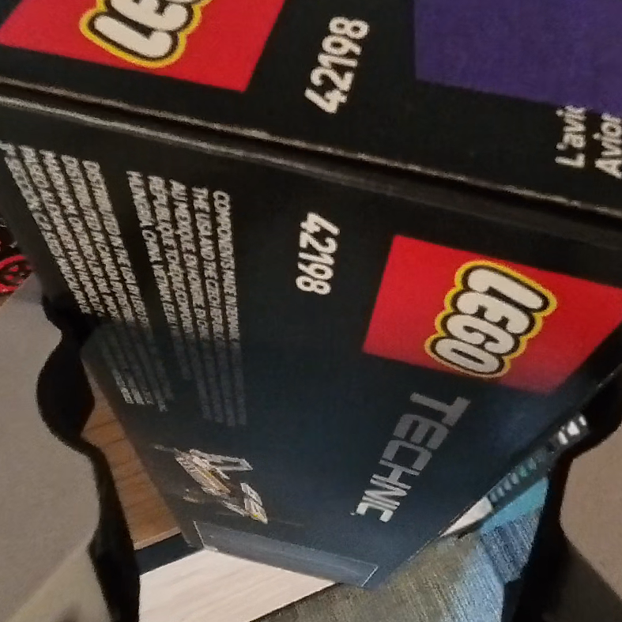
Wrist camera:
Measure the point at (573,41) to the point at (167,147), straight line. Answer in centimetres. Just the number.
5.2
Quick one: depth of the point at (481,66)? Answer in centimetres. Just the number.
7.5
farther from camera: the point at (573,41) than the point at (386,382)? Reply YES or NO.
NO
Can you measure the point at (386,382) to the point at (481,66)? Answer in centimetres. Just the number.
5.0
How far back from the lens is the point at (167,147)? Answer in centimetres. Just the number.
7.1
